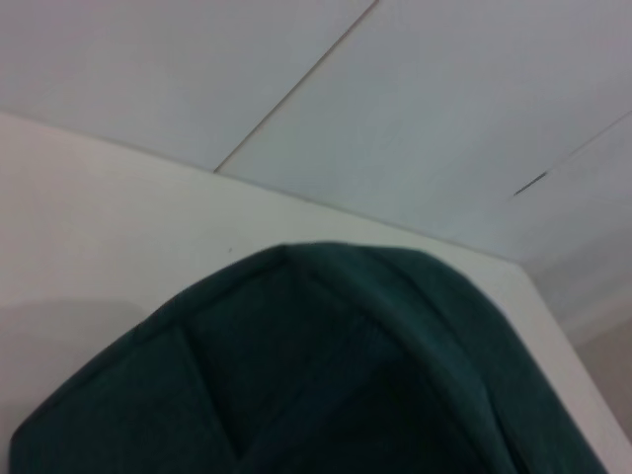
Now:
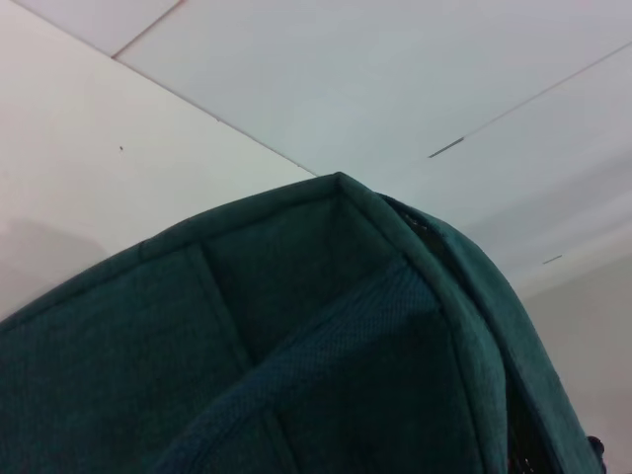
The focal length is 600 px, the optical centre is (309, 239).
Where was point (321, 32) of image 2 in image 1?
[387, 116]
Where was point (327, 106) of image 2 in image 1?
[404, 171]
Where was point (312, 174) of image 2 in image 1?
[401, 228]
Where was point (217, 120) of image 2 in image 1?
[307, 201]
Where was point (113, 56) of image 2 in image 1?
[214, 171]
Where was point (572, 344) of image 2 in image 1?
out of view
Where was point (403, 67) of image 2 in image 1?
[470, 128]
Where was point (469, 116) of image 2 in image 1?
[546, 154]
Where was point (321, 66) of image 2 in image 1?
[392, 142]
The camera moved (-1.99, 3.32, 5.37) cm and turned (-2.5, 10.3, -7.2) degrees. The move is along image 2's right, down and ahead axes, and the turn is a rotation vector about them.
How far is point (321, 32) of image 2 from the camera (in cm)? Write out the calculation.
Match in image 1: (387, 116)
Lens distortion: small
Without the rotation = (387, 116) rotated by (2.5, -10.3, 7.2) degrees = (296, 94)
Disparity in y = 94 − 32 = 62 px
Pixels from centre = 94 − 239 = -145 px
Depth = (focal length × move down − pixels from centre × move ahead) ÷ disparity = (600 × 3.32 − (-145) × 5.37) ÷ 62 = (1992 − (-778.65)) ÷ 62 = 2770.65 ÷ 62 = 44.7 cm
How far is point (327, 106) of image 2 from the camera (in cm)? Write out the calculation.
Match in image 1: (404, 171)
Lens distortion: small
Without the rotation = (404, 171) rotated by (2.5, -10.3, 7.2) degrees = (305, 151)
Disparity in y = 151 − 106 = 45 px
Pixels from centre = 151 − 239 = -88 px
Depth = (focal length × move down − pixels from centre × move ahead) ÷ disparity = (600 × 3.32 − (-88) × 5.37) ÷ 45 = (1992 − (-472.56)) ÷ 45 = 2464.56 ÷ 45 = 54.8 cm
